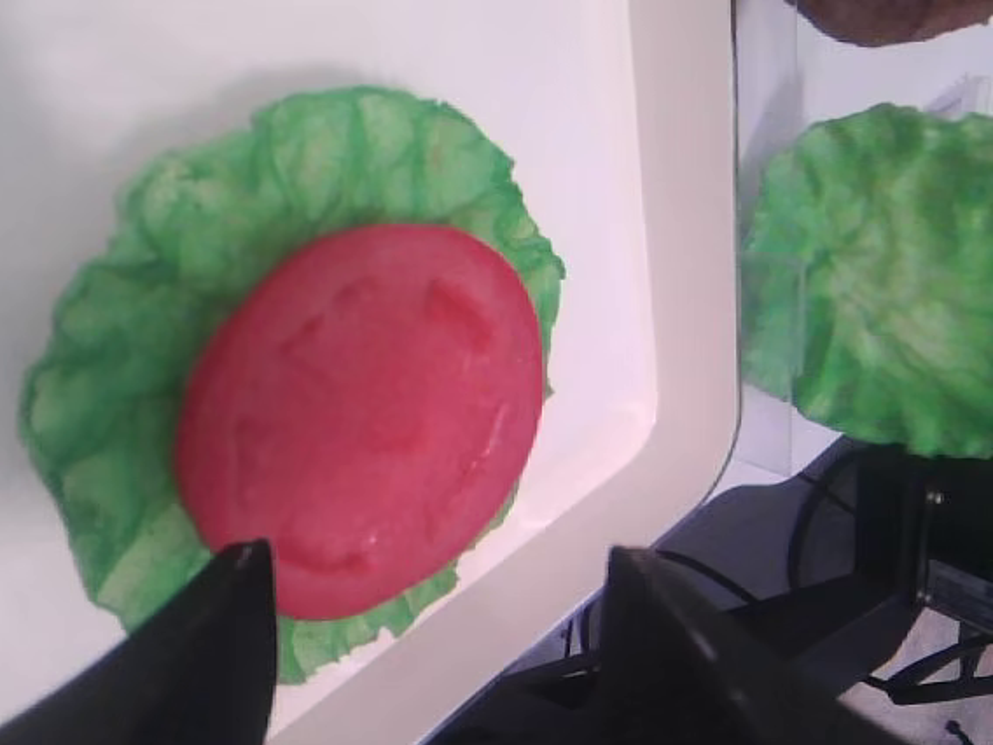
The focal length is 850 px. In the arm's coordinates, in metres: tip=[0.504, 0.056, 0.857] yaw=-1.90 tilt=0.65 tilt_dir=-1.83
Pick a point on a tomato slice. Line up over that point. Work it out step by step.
Tomato slice: at (364, 417)
Going straight down, the gripper lands at: (284, 468)
Error right in the picture ≈ 0.017 m
Error up in the picture ≈ 0.007 m
Picture right, in the arm's axes = (cos(yaw), sin(yaw)) = (cos(-1.90), sin(-1.90)) = (-0.323, -0.946)
Picture up, in the arm's axes = (-sin(yaw), cos(yaw)) = (0.946, -0.323)
Move = error right * picture right + error up * picture up = 0.017 * (-0.323, -0.946) + 0.007 * (0.946, -0.323) = (0.001, -0.018) m
New position = tip + move = (0.504, 0.056) + (0.001, -0.018) = (0.505, 0.038) m
Length of the move = sqrt(0.001^2 + (-0.018)^2) = 0.018 m
Lined up already (within 0.02 m)? 0.018 < 0.02, so yes
